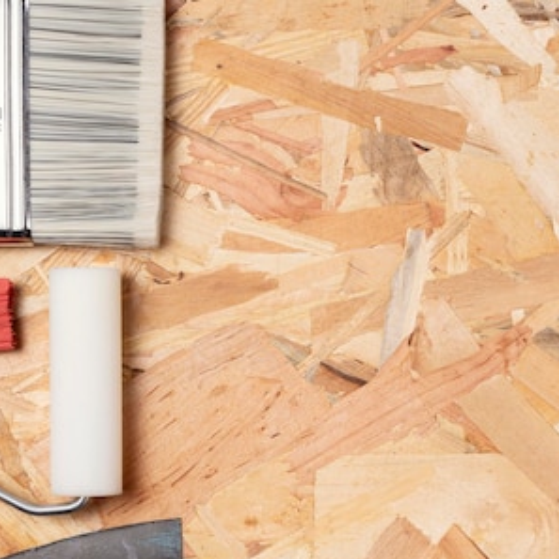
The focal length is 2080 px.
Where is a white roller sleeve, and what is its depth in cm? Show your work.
Pixel: (85, 381)
Edge pixels: (85, 268), (87, 495)
Apparent size = √((87 − 85)² + (495 − 268)²) = 227 px
True size ≈ 11.2 cm
Depth = focal length × true size / apparent size = 2080 × 11.2 / 227 = 102.6 cm
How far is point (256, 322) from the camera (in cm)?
106.7
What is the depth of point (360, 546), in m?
1.069
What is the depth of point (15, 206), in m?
1.030
